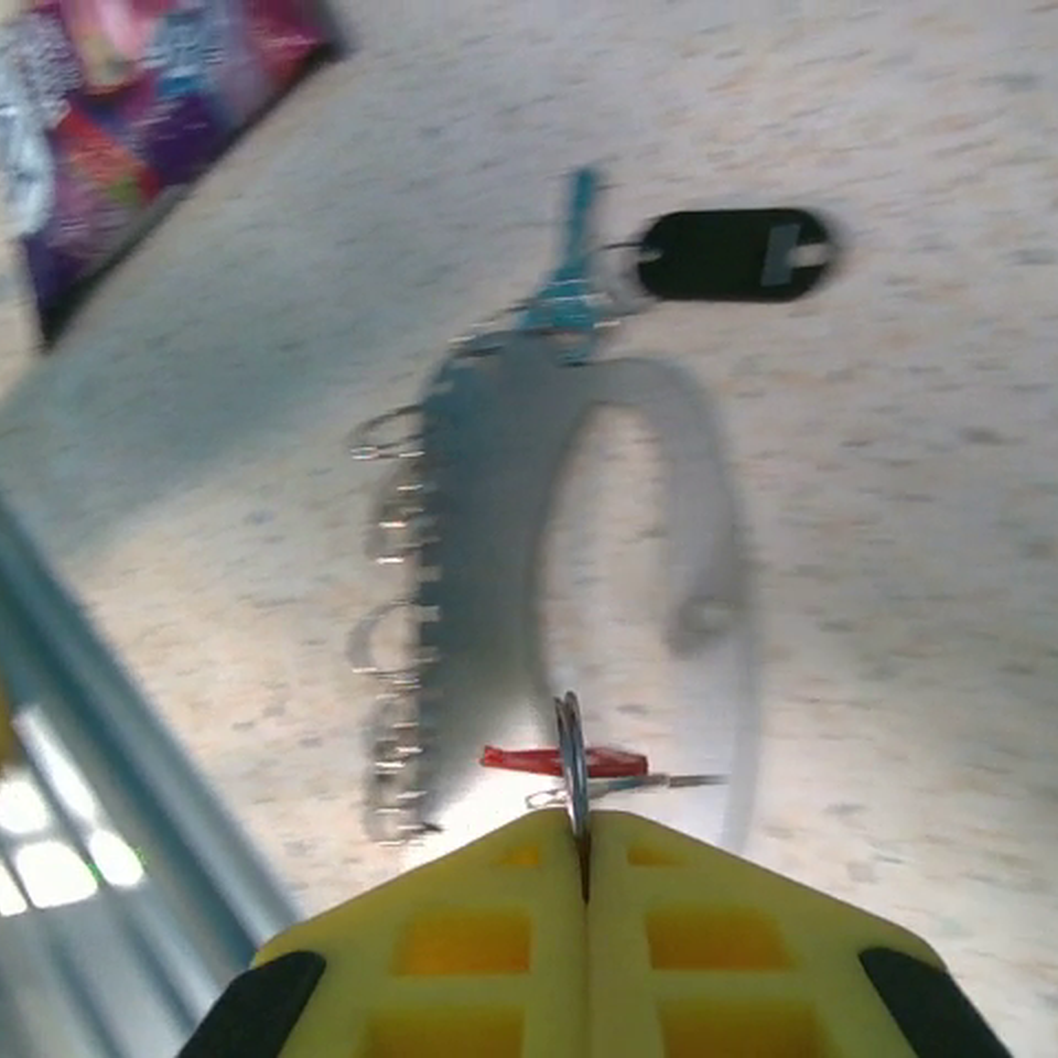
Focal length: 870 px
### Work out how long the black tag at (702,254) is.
4.7 cm

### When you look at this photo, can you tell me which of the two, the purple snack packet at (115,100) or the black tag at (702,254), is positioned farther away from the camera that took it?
the purple snack packet

